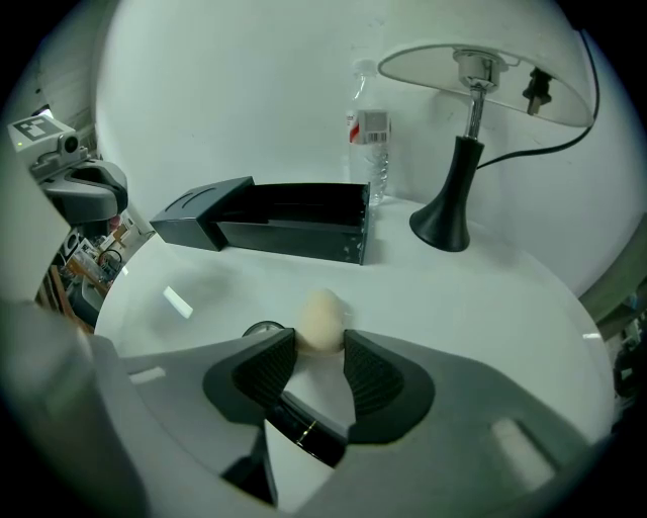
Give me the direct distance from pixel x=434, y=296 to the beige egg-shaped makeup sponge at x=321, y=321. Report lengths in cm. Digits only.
12.1

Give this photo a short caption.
Gripper at a white table with a lamp

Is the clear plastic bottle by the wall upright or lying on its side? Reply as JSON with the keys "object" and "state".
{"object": "clear plastic bottle", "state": "upright"}

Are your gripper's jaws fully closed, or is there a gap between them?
Partly open, with a gap

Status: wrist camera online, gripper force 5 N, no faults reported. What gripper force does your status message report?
5 N

